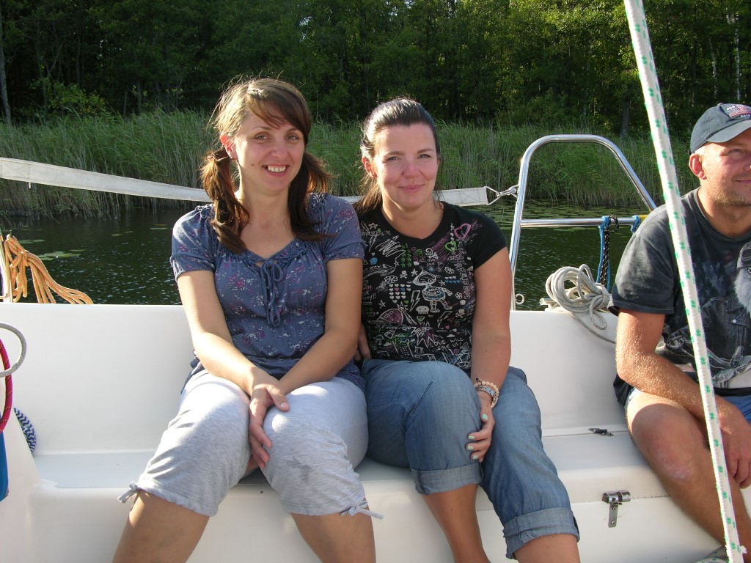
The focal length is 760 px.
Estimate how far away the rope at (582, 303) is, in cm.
198.0
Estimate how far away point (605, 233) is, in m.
2.087
